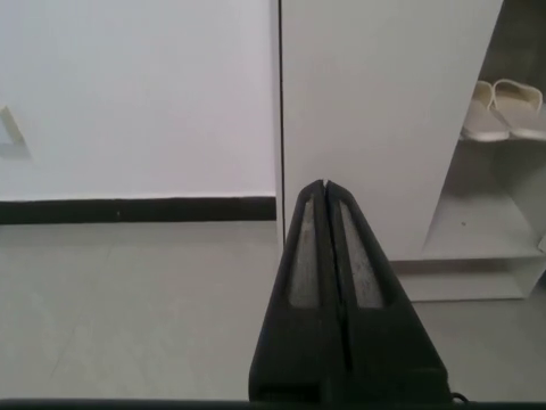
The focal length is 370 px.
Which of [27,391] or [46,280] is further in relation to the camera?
[46,280]

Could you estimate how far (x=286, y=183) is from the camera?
446 millimetres

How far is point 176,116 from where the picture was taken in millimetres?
635

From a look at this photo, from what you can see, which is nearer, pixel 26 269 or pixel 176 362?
pixel 176 362

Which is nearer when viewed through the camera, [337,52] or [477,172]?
[337,52]

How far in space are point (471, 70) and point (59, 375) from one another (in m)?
0.667

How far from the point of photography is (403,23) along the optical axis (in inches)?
13.22

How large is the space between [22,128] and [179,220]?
1.012 ft

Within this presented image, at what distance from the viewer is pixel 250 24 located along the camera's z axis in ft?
1.796

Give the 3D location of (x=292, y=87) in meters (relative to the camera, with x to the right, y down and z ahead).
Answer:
(0.020, -0.118, 0.371)

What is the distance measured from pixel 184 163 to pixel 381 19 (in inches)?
17.79

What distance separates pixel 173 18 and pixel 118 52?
0.102 meters

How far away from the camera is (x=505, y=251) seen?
0.541 meters

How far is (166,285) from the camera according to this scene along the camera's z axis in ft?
2.131

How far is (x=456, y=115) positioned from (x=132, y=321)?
1.832 ft

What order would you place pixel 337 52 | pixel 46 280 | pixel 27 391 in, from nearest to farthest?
pixel 337 52, pixel 27 391, pixel 46 280

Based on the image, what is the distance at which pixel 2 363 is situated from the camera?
1.827ft

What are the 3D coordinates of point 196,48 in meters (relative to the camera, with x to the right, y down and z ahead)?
(-0.118, -0.239, 0.570)

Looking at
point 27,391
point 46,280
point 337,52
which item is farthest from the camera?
point 46,280

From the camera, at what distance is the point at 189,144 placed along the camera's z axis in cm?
66.5

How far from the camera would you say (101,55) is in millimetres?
575

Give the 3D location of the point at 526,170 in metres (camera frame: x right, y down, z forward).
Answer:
(0.415, -0.057, 0.574)

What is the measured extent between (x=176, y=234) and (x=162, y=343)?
0.742 feet
